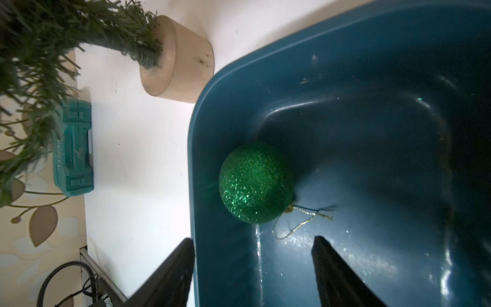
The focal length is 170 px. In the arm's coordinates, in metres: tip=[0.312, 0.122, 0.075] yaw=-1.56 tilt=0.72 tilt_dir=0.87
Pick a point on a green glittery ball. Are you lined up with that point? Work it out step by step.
Green glittery ball: pixel (256, 183)
Where the gripper would land, going straight down: (291, 211)
Error right in the picture ~ -0.006 m
Error up in the picture ~ 0.030 m
Picture right, in the arm's axes = (cos(yaw), sin(yaw)) = (cos(-1.56), sin(-1.56)) = (0.011, -1.000)
Picture up, in the arm's axes = (-sin(yaw), cos(yaw)) = (1.000, 0.011)
Move = error right * picture right + error up * picture up = -0.006 * (0.011, -1.000) + 0.030 * (1.000, 0.011) = (0.030, 0.006) m
New position = tip + move = (0.312, 0.122) + (0.030, 0.006) = (0.342, 0.128) m
Distance to move = sqrt(0.030**2 + 0.006**2) = 0.031 m
Lined up (within 0.02 m)? 0.031 >= 0.02, so no
